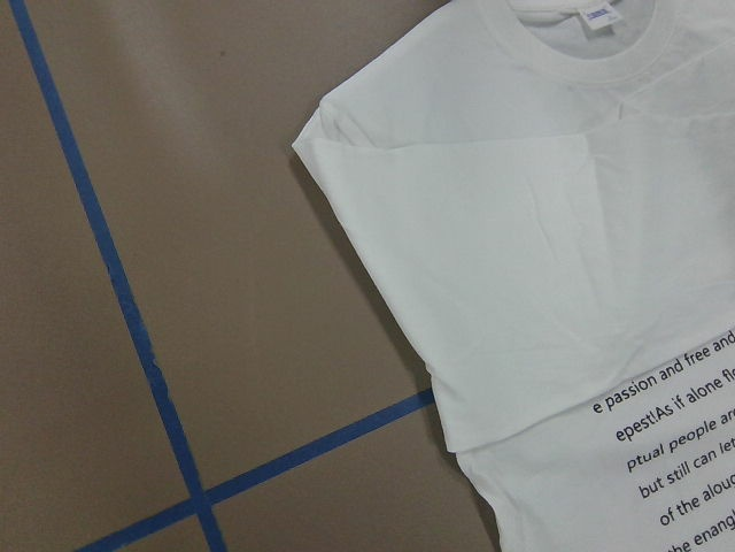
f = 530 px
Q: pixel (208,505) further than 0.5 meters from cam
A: no
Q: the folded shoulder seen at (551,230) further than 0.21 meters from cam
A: yes
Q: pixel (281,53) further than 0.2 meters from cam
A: yes
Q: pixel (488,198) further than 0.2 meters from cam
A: yes
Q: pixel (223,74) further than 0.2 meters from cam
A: yes
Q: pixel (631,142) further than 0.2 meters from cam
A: yes
